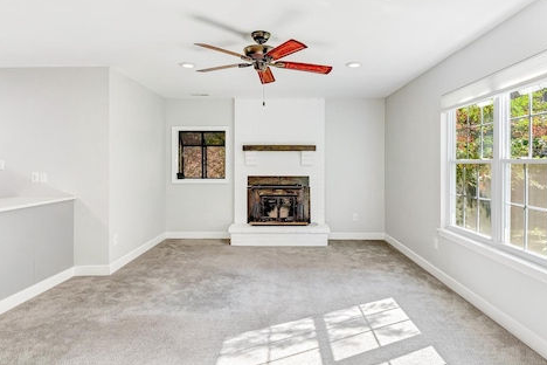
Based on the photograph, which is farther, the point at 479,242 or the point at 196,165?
the point at 196,165

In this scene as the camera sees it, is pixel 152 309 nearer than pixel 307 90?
Yes

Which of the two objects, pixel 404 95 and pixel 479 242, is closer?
pixel 479 242

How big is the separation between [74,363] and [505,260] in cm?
317

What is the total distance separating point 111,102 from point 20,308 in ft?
7.45

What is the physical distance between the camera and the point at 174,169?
6.03m

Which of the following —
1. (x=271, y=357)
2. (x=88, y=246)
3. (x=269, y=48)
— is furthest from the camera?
(x=88, y=246)

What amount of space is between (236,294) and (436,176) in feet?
8.47

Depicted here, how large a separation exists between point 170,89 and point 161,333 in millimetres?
3640

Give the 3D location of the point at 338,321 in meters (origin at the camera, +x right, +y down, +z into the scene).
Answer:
(0.54, 1.14, 2.91)

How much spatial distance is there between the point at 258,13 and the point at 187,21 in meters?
0.60

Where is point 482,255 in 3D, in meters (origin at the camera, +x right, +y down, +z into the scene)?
(1.84, 0.64, 3.04)

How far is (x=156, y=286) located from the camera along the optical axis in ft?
12.4

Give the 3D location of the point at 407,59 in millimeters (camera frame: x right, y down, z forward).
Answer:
(1449, -1339, 3590)

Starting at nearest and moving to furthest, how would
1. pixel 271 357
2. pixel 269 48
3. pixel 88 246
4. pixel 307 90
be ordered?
pixel 271 357 → pixel 269 48 → pixel 88 246 → pixel 307 90

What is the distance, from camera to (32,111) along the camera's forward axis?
401 centimetres

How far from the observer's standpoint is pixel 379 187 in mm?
5969

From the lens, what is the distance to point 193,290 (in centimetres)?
363

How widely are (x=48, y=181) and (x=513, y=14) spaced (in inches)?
193

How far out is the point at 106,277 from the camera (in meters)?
4.06

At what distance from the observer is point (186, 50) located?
11.0ft

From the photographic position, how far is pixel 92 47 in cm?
329

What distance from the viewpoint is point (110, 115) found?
4.02m
